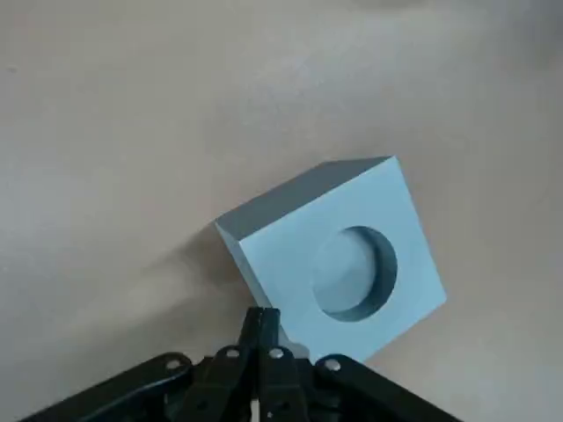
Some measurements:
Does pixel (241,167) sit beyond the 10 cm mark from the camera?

yes

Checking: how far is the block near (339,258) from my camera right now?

Looks like 18.0 cm.

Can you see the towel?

no

